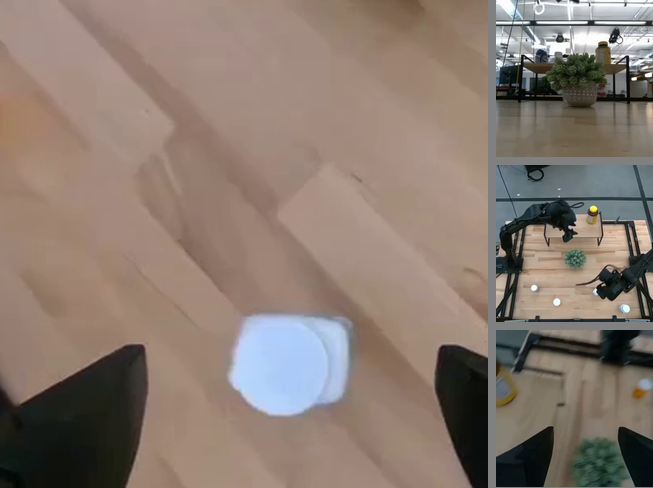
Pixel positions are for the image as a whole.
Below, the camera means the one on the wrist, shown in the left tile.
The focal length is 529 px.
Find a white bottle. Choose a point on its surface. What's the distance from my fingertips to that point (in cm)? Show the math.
Where the fingertips would meet: pixel (298, 364), depth ≈ 10.9 cm
White bottle: pixel (288, 364), depth ≈ 20.5 cm
Ahead = object depth - fingertip depth = 20.5 - 10.9 = 9.6 cm
Right of the fingertips ≈ 0.6 cm
Down from the fingertips ≈ 1.6 cm
Distance = sqrt(ahead^2 + right^2 + down^2) = sqrt(9.6^2 + 0.6^2 + 1.6^2) = 9.8 cm
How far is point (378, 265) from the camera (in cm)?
28.0
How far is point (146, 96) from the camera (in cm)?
31.8
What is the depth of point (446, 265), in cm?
27.2
